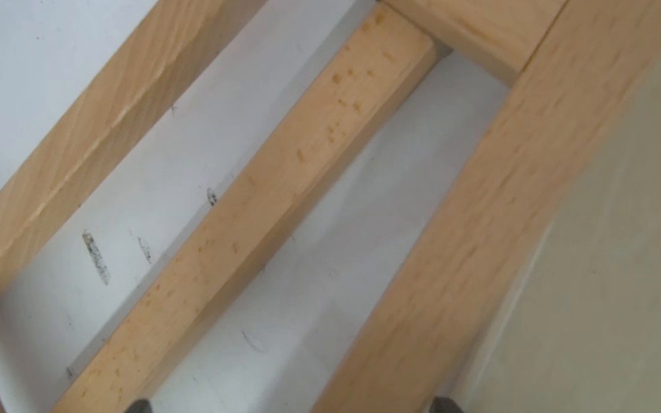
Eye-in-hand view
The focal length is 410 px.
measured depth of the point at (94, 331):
14 centimeters
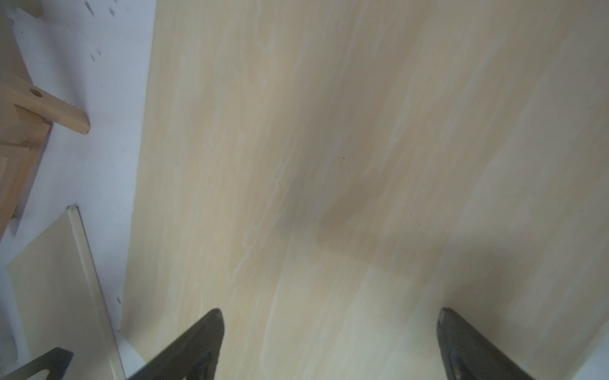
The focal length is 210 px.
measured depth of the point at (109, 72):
19 centimeters
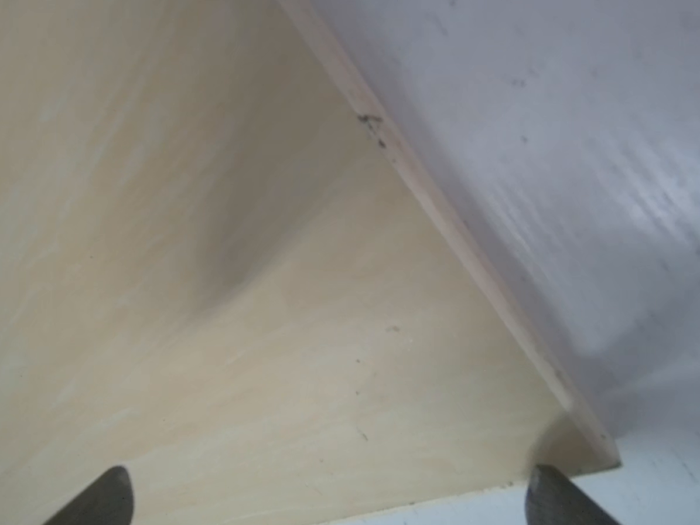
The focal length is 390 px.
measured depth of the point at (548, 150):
8 centimeters
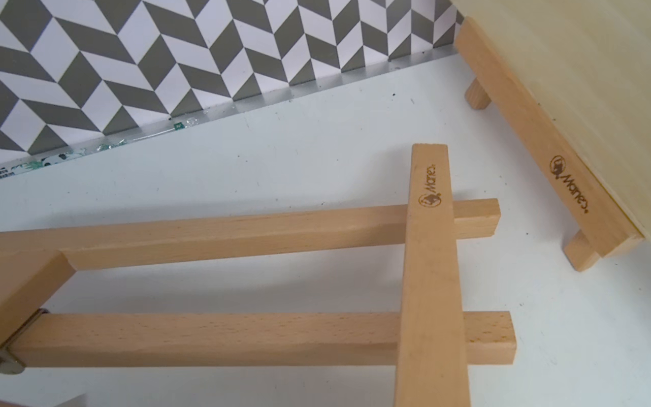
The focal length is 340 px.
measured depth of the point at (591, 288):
18 centimeters
